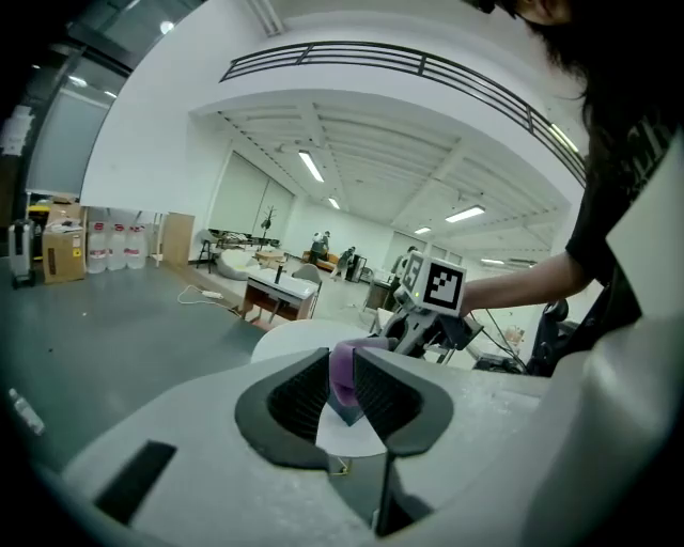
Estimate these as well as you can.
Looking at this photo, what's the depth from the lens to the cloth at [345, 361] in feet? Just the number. 0.6
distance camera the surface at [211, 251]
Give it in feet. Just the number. 8.8
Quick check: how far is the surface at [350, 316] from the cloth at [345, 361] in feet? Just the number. 9.7
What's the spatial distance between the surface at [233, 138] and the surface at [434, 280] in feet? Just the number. 14.0
